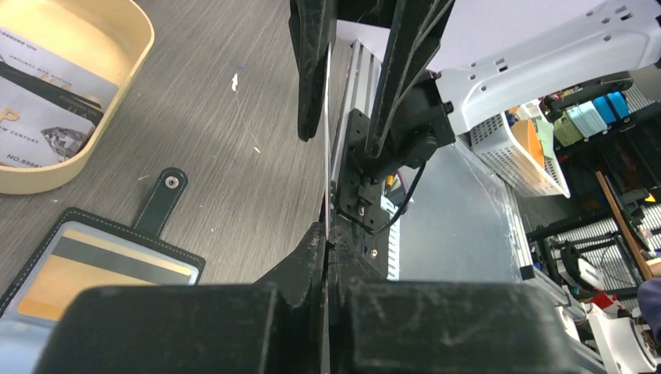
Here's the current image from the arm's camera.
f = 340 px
Measured from the camera, the surface at (61, 340) is 0.031 m away.
The front-to-back separation from the surface at (132, 239) back to the surface at (560, 241) is 2.502 m.
The surface at (401, 164) sits 0.428 m from the camera.
Along the camera's viewing axis, the surface at (606, 188) is 2.519 m out.
Of the surface at (310, 184) and the surface at (344, 100), the one with the larger depth is the surface at (344, 100).
The direct distance between the surface at (61, 340) and the surface at (344, 100) works out to 0.530 m.
